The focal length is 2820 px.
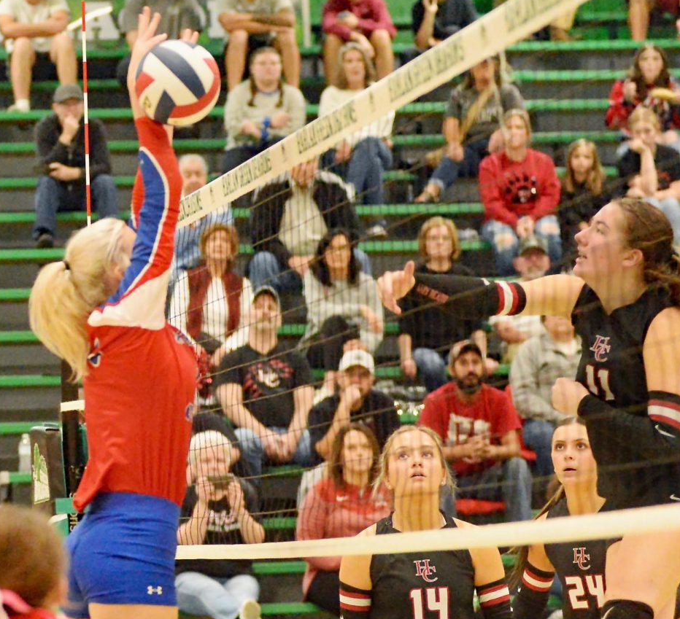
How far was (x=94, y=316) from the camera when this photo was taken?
27.4ft

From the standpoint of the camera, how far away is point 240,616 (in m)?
16.5

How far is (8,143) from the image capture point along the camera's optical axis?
24727 mm

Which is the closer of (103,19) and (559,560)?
(559,560)

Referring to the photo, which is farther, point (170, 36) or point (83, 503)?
point (170, 36)

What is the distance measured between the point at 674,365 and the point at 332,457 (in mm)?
6370

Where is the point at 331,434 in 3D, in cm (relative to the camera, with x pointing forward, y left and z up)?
(1551, 5, -69)

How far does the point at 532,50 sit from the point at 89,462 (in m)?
16.8

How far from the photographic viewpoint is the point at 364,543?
952cm

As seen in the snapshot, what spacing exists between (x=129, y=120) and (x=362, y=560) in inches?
600

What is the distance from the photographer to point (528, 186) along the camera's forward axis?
18832mm

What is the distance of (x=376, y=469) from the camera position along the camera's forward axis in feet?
49.2

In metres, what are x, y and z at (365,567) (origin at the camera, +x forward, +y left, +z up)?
(10.83, -0.10, -0.99)

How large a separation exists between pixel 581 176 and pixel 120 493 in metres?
11.8

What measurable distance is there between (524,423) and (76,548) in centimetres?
928

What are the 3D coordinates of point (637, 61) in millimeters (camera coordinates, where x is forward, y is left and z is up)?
(22840, -2405, 2007)

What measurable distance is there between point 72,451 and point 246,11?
14373 mm

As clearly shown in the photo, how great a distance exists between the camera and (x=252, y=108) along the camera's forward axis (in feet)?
78.9

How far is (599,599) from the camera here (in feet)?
35.2

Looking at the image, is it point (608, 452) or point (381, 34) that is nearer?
point (608, 452)

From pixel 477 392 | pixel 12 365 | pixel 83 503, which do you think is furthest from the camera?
pixel 12 365

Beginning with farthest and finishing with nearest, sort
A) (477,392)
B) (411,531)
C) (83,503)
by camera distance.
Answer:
1. (477,392)
2. (411,531)
3. (83,503)

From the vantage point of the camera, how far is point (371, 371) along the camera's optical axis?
15841mm
